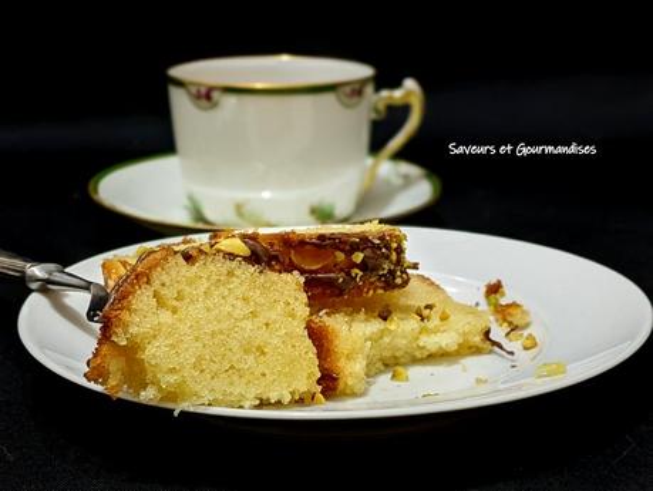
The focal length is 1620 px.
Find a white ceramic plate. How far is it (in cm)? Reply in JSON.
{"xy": [179, 215], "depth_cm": 67.2}
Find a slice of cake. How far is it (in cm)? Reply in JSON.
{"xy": [205, 332], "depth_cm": 47.6}
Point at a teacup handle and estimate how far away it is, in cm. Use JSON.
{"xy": [406, 131], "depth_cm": 69.5}
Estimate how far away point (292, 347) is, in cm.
48.2
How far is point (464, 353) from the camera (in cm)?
52.2
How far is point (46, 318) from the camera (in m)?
0.517
